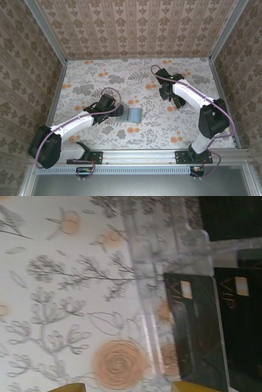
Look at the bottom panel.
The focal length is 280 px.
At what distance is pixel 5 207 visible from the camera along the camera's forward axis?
17.1 cm

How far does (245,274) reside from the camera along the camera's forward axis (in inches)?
6.30

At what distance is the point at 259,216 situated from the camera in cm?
14.3

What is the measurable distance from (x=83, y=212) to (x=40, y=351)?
98 millimetres

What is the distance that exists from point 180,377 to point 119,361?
4.9 centimetres

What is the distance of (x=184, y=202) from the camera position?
0.647 feet

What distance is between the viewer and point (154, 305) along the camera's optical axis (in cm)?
20.4

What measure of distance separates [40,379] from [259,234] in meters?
0.165

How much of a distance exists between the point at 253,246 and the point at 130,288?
0.084 m

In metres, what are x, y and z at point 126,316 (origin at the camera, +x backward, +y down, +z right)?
(-0.200, 0.016, -0.003)

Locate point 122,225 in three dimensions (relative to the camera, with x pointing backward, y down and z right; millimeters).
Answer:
(-190, -47, -6)

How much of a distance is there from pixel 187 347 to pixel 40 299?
0.343 ft

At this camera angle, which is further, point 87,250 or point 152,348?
point 152,348

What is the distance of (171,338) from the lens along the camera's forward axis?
21.1 cm

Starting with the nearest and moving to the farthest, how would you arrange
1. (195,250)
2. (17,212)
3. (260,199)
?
(260,199), (17,212), (195,250)

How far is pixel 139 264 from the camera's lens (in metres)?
0.196

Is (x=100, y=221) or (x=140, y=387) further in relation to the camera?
(x=140, y=387)

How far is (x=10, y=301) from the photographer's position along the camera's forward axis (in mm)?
180

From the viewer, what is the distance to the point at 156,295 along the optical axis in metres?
0.203

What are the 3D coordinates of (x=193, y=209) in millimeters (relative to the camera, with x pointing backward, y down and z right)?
(-200, -61, 45)

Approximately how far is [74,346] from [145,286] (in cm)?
6.5

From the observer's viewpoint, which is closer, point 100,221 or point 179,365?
point 100,221

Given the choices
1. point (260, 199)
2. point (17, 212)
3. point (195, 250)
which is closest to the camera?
point (260, 199)
